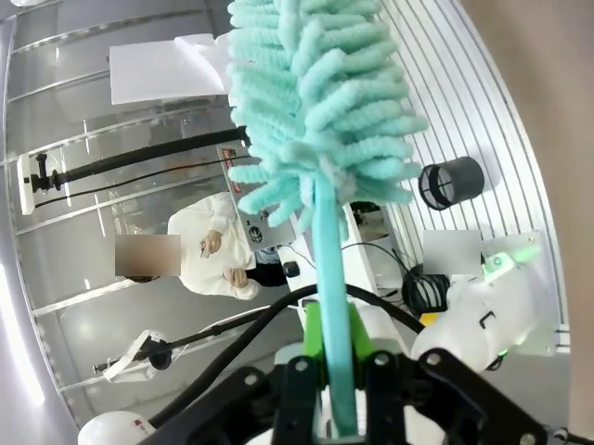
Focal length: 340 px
**Question:** Depth estimate for the spot at pixel (514, 78), please.
A) 0.44 metres
B) 0.29 metres
**Answer:** B

**Question:** Estimate depth: the spot at pixel (161, 313).
A) 2.31 metres
B) 9.06 metres
C) 1.17 metres
D) 4.57 metres
**Answer:** A

**Question:** whether the spot at pixel (444, 180) is farther from the viewer than the spot at pixel (73, 119)
A) No
B) Yes
**Answer:** A

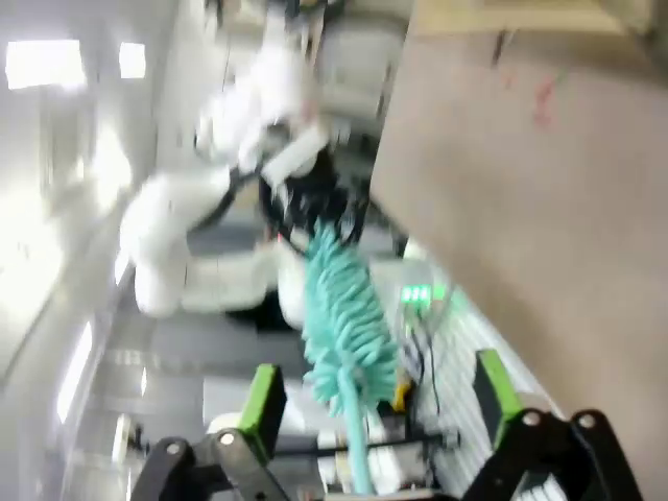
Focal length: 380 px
**Question:** Depth estimate for the spot at pixel (378, 238), please.
A) 1.20 metres
B) 0.60 metres
C) 2.40 metres
**Answer:** C

**Question:** Estimate depth: the spot at pixel (455, 193).
A) 0.32 metres
B) 1.33 metres
C) 0.15 metres
D) 0.65 metres
**Answer:** D

**Question:** whether the spot at pixel (77, 396) is farther from the viewer than the spot at pixel (578, 238)
A) No
B) Yes
**Answer:** B

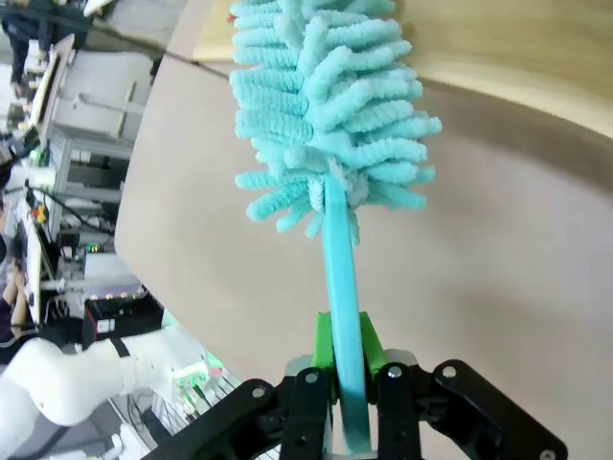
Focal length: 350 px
**Question:** Depth estimate for the spot at pixel (93, 328), please.
A) 0.75 metres
B) 1.10 metres
C) 1.63 metres
**Answer:** C

**Question:** Estimate depth: the spot at pixel (245, 338).
A) 0.99 metres
B) 0.67 metres
C) 0.45 metres
D) 0.30 metres
**Answer:** C

**Question:** whether the spot at pixel (464, 118) is farther from the viewer than the spot at pixel (119, 167)
A) Yes
B) No
**Answer:** B

